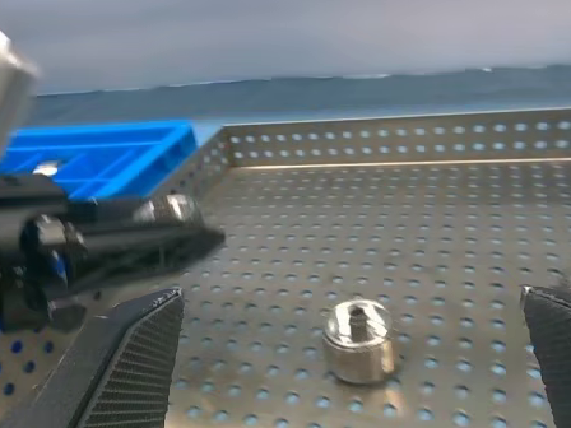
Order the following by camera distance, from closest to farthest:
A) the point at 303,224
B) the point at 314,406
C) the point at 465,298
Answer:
the point at 314,406, the point at 465,298, the point at 303,224

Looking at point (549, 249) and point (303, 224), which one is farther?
point (303, 224)

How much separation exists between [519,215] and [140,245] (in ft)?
0.829

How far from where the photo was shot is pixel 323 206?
40.2 cm

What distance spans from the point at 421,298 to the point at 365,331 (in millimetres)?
67

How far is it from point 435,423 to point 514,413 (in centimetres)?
3.4

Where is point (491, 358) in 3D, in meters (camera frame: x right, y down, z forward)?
(0.100, 0.071, 0.240)

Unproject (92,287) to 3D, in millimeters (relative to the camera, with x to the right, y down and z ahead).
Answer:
(-88, 34, 229)

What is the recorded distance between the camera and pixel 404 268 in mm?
315

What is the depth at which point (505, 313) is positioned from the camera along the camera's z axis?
26.6 centimetres

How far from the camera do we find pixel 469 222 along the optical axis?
0.347m

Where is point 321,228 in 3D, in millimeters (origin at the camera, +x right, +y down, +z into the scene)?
(26, 11, 374)

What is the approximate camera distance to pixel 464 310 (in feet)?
0.897

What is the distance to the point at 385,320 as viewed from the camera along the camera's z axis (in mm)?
242

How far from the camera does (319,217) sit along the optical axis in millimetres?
389

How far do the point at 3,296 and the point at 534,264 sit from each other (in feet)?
0.924

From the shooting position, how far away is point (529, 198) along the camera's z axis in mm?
360

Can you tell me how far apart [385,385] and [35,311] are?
16.6 cm

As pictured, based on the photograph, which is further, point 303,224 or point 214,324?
point 303,224

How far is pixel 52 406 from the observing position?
6.3cm

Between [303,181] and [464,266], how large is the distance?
179 millimetres

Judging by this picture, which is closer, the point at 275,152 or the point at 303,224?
the point at 303,224

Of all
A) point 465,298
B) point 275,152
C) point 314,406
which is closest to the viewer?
point 314,406
